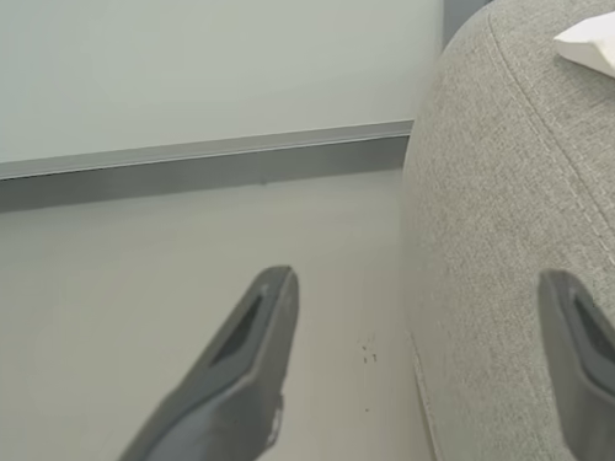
The grey baseboard at 100,165 lies at roughly 73.2 cm from the camera.
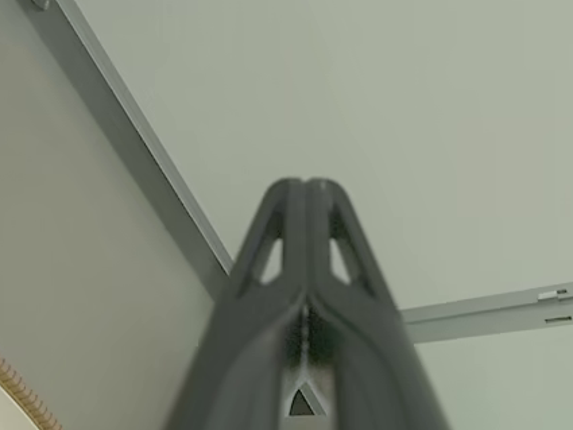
The spot at 158,96 lies at roughly 83.2 cm from the camera.
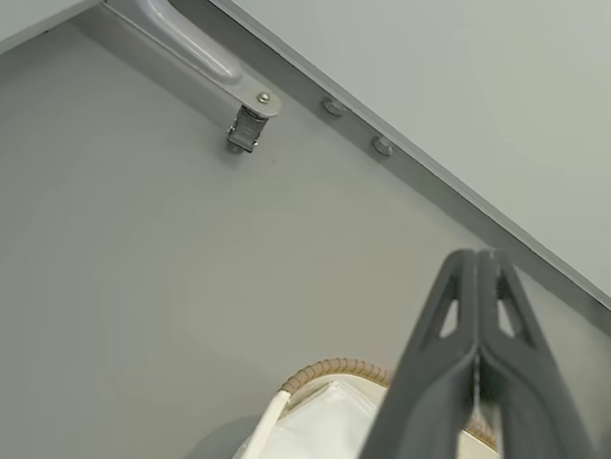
The spot at 318,317 lies at roughly 68.7 cm from the camera.
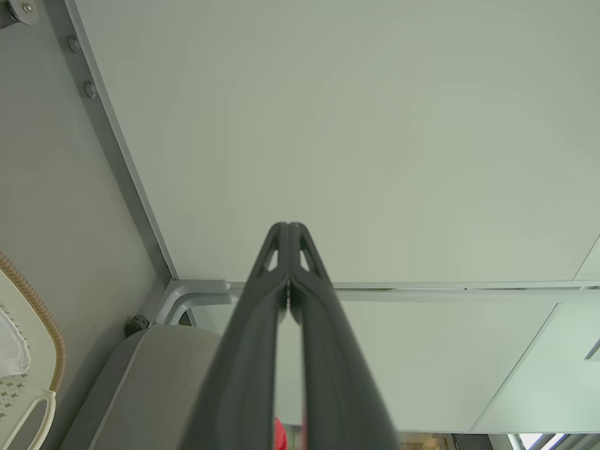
The basket at 12,275 lies at roughly 34.4 cm from the camera.
